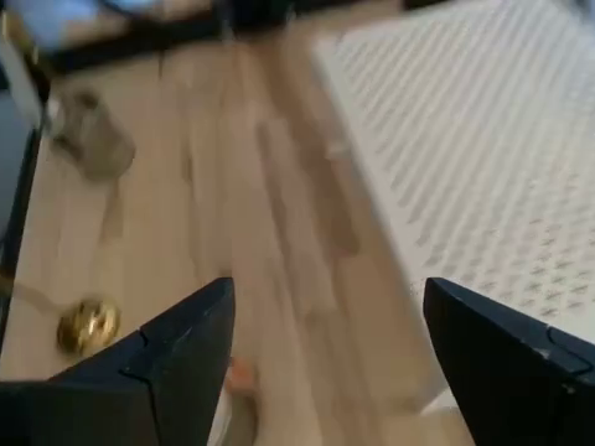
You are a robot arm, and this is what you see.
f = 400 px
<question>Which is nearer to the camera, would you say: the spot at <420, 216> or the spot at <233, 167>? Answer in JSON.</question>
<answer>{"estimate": "spot at <420, 216>"}</answer>
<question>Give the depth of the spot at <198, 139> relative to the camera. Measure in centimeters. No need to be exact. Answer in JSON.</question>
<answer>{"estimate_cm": 56}</answer>
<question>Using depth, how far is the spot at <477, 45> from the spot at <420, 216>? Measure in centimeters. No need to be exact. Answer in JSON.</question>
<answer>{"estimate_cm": 19}</answer>
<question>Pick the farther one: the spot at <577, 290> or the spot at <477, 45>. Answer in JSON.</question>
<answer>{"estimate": "spot at <477, 45>"}</answer>
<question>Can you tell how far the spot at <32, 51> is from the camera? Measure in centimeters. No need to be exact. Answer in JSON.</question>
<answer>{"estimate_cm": 50}</answer>
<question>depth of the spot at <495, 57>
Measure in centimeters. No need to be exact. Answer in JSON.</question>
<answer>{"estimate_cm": 34}</answer>
